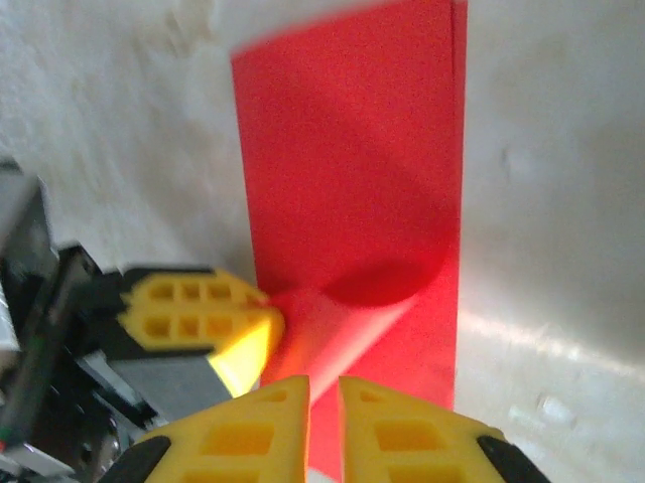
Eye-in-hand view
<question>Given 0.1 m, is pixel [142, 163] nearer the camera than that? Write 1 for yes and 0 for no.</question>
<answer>0</answer>
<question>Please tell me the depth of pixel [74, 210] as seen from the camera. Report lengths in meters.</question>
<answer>~0.331 m</answer>
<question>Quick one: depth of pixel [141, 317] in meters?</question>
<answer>~0.155 m</answer>
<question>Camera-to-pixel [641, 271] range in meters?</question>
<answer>~0.095 m</answer>
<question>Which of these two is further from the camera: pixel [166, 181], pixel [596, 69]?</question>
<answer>pixel [166, 181]</answer>
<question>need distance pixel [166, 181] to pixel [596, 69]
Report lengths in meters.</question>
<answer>~0.203 m</answer>
